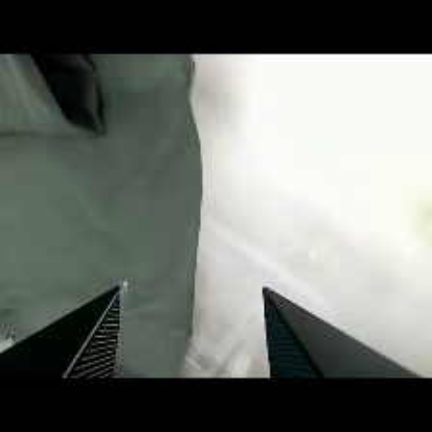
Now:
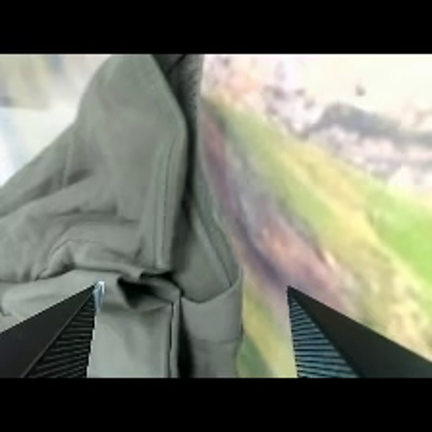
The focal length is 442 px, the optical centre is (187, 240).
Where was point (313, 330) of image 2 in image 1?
on the gripper
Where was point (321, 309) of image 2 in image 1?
on the gripper
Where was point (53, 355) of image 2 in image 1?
on the gripper
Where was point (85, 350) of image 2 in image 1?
on the gripper
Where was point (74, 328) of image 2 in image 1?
on the gripper
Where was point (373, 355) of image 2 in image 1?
on the gripper
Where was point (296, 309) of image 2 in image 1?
on the gripper
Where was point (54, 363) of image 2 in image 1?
on the gripper
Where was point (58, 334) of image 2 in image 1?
on the gripper
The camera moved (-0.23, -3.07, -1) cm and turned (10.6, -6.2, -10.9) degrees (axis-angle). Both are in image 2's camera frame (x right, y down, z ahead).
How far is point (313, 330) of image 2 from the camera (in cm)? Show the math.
In image 1: it moves with the camera, so can't triangulate
Depth by eye ≈ 13.9 cm
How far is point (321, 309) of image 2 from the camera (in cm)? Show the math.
In image 1: it moves with the camera, so can't triangulate
Depth by eye ≈ 14.4 cm
